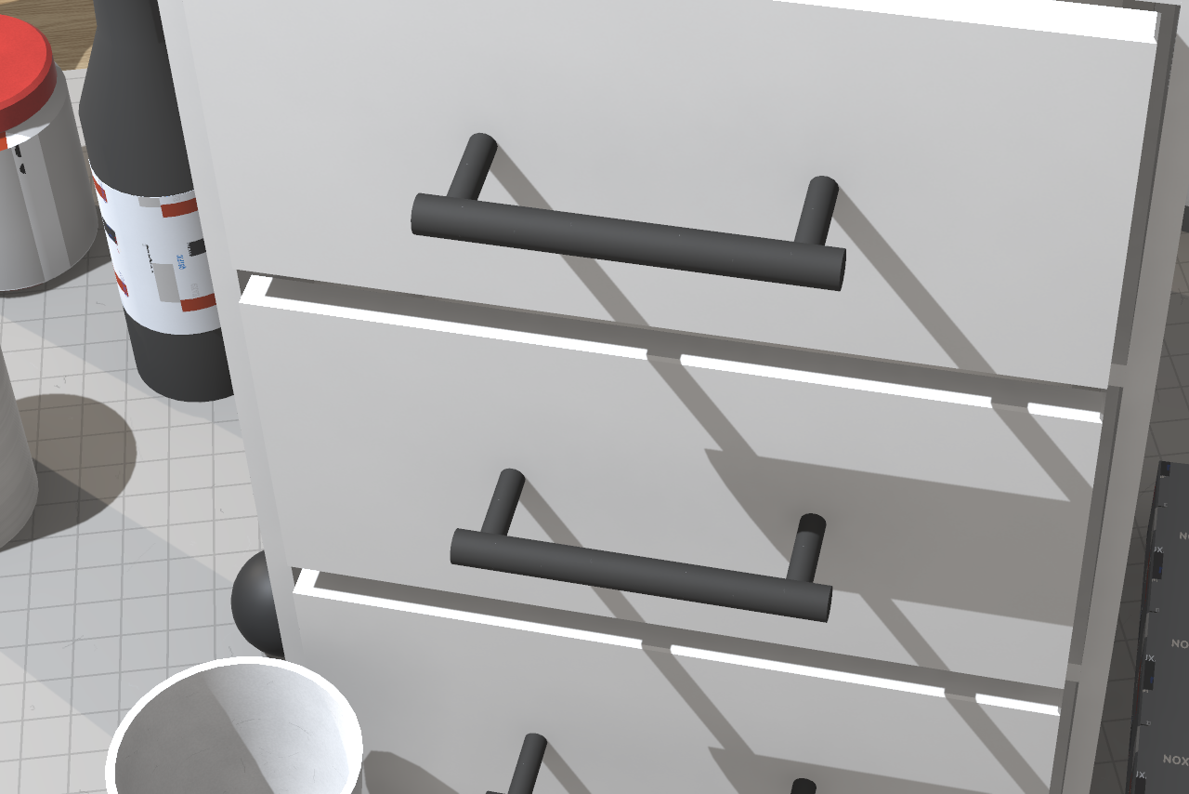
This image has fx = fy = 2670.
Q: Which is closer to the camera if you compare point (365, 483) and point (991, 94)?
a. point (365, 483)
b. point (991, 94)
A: b
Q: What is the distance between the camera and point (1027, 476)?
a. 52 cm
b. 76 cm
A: b
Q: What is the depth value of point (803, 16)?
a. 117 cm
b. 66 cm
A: b
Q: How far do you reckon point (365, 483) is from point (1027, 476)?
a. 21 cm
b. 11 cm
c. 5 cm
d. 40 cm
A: a
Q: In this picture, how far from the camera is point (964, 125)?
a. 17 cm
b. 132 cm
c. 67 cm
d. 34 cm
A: c
